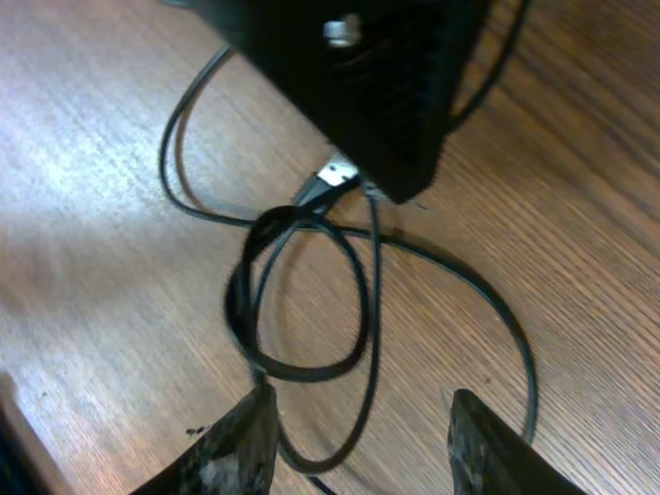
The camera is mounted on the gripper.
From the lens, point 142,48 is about 0.241m away.
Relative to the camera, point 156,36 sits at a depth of 0.236m.
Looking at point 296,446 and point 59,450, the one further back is point 59,450.
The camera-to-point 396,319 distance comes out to 0.182m.
